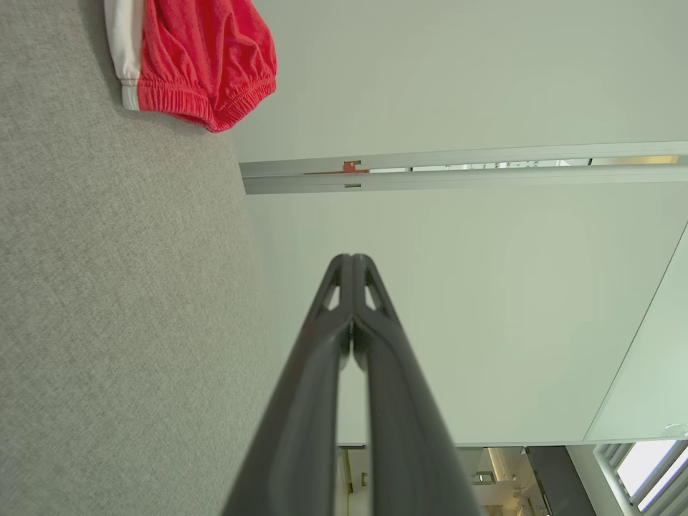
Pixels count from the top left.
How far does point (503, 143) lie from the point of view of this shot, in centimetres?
Its depth is about 67.7 centimetres.

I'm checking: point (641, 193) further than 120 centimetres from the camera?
no

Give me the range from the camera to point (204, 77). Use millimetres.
239 millimetres, roughly.

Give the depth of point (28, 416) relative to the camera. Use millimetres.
It's 150 millimetres away.

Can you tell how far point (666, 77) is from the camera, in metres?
Close to 0.593 metres.

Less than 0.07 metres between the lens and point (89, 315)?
no

